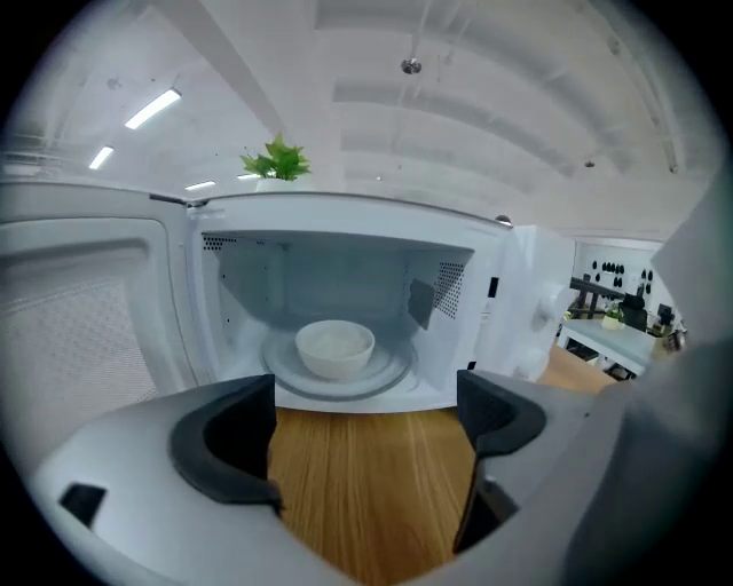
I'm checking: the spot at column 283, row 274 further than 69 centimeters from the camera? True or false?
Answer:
false
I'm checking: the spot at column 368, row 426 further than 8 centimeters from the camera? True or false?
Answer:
true
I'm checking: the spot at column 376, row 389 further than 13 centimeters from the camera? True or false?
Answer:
true
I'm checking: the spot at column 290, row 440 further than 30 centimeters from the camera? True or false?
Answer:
false
